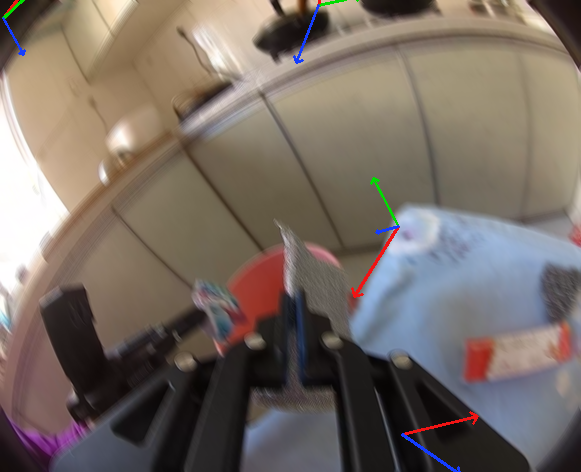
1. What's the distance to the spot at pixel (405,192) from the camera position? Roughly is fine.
0.64 meters.
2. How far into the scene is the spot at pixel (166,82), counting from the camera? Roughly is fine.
1.03 meters.
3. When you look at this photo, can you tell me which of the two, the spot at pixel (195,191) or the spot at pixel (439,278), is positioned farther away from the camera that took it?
The spot at pixel (195,191).
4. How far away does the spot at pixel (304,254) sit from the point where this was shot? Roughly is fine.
0.16 meters.
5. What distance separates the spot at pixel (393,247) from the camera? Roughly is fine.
0.29 meters.
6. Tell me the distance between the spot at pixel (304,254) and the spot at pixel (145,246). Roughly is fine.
0.61 meters.
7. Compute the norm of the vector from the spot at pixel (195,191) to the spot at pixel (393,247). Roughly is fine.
0.72 meters.
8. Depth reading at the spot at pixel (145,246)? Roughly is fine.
0.57 meters.
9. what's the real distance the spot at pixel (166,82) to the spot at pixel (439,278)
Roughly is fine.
1.68 meters.
